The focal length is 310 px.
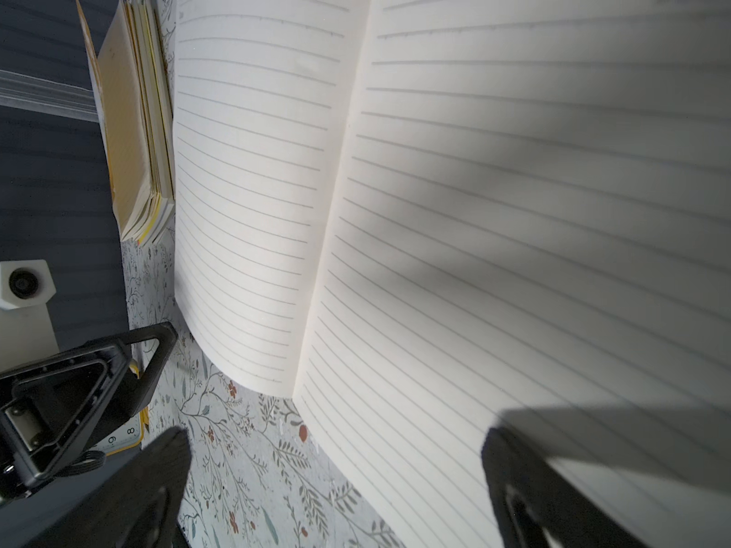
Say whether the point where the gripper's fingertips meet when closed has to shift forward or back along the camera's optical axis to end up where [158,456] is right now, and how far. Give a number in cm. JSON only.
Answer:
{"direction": "back", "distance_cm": 2.0}

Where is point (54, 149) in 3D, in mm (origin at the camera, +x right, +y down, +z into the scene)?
(-651, -244, 581)

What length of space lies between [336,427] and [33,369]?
0.590ft

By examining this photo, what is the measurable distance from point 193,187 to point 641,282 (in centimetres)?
19.0

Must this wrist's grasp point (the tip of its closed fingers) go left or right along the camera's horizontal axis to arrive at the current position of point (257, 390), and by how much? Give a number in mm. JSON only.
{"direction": "left", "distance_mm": 59}

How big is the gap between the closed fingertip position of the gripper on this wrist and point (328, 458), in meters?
0.083

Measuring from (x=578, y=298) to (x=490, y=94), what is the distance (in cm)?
5.7

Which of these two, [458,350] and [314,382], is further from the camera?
[314,382]

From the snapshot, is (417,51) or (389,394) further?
(389,394)

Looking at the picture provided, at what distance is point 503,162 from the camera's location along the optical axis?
0.090 m

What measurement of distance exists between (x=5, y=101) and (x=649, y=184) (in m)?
0.932

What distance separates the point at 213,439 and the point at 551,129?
346 mm

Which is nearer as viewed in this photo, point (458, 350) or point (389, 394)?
point (458, 350)

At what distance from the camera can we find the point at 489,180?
9.3 centimetres

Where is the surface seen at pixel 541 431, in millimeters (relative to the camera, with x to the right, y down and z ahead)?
(49, 41, 92)

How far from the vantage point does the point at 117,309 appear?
2.125ft

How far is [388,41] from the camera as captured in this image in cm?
10.7

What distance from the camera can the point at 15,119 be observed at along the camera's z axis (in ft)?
1.777

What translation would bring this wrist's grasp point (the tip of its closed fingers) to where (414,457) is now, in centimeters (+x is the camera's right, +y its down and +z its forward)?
(2.7, 1.8, 2.8)

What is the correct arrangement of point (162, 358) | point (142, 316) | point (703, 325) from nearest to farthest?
point (703, 325) → point (162, 358) → point (142, 316)

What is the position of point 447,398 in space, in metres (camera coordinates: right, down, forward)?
(0.028, 0.041, 0.112)

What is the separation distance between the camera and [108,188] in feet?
2.111

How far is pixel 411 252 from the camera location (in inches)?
4.50

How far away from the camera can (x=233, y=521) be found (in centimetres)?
27.6

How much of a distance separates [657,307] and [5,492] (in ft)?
0.954

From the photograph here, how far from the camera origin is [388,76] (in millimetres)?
109

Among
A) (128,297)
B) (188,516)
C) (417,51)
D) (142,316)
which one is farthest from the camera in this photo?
(128,297)
